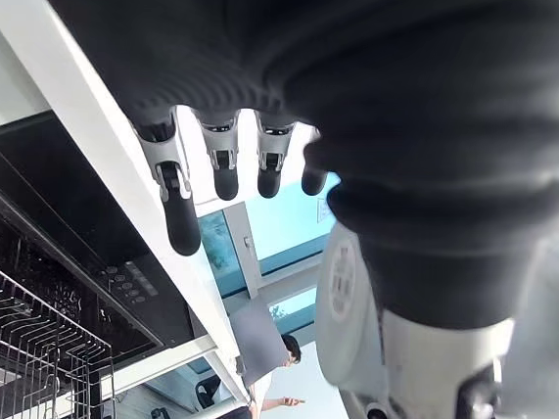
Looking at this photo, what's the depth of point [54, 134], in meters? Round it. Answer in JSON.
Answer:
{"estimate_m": 0.29}
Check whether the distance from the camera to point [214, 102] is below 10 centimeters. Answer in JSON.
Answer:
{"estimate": true}
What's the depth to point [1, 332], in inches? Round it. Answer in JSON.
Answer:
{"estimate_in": 19}
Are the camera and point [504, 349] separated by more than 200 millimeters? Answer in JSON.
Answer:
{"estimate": false}
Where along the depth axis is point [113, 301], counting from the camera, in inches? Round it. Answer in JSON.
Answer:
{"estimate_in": 20}
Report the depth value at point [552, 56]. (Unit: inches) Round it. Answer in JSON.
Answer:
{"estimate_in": 2}
